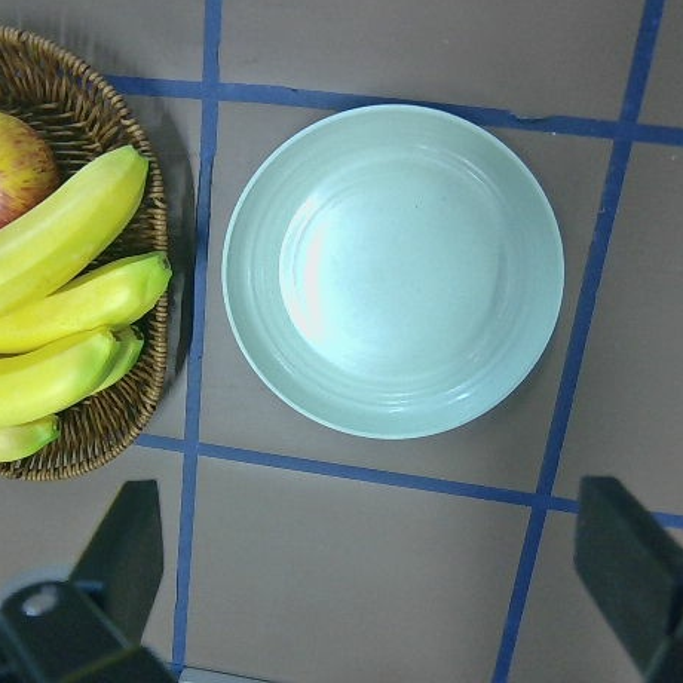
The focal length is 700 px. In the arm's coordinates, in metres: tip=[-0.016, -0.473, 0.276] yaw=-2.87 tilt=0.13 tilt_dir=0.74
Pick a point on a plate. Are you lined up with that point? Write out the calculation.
Plate: pixel (392, 266)
Where the gripper would land: (397, 271)
Offset right in the picture ≈ -0.002 m
Offset up in the picture ≈ 0.003 m
Picture right, in the arm's axes = (cos(yaw), sin(yaw)) = (cos(-2.87), sin(-2.87)) = (-0.963, -0.268)
Picture up, in the arm's axes = (-sin(yaw), cos(yaw)) = (0.268, -0.963)
Move = offset right × picture right + offset up × picture up = -0.002 × (-0.963, -0.268) + 0.003 × (0.268, -0.963) = (0.003, -0.002) m
Goal = tip + move = (-0.016, -0.473) + (0.003, -0.002) = (-0.013, -0.475) m
Length of the move = √(0.003² + (-0.002)²) = 0.004 m
Lined up (within 0.02 m)? 0.004 < 0.02, so yes
